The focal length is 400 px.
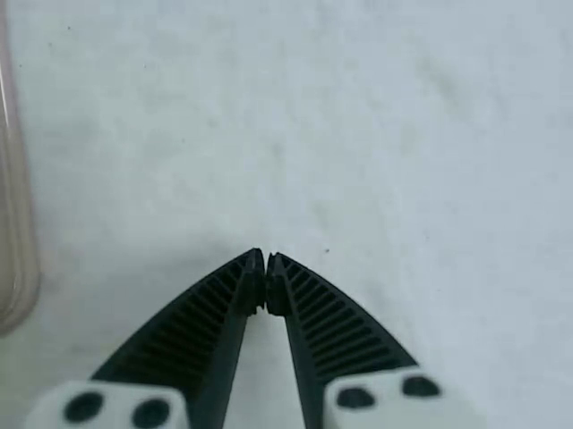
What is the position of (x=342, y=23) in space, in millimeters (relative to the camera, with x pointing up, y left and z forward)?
(69, -19, 147)

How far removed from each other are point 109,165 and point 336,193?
79mm

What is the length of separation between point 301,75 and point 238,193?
48mm

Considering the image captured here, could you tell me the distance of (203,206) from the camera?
0.458ft

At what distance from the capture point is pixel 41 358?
13.6 centimetres

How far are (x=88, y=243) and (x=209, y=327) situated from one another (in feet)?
0.226

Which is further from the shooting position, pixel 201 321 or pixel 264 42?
pixel 264 42

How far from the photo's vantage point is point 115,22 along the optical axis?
146mm

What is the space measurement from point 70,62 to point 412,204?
0.132 metres

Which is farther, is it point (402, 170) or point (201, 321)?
point (402, 170)

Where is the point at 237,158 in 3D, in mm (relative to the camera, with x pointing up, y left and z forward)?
(20, 19, 141)

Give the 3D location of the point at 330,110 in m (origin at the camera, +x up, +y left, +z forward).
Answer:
(0.037, -0.014, 0.143)

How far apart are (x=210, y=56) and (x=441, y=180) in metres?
0.093

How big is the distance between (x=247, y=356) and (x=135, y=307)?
0.135 ft

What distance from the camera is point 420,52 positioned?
146mm

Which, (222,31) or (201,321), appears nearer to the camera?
(201,321)

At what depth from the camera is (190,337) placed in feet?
0.299

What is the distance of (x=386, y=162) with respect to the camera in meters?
0.142

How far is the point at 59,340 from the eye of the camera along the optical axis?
0.448 feet

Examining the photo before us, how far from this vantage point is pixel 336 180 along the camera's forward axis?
14.1 cm

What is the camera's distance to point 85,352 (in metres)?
0.136
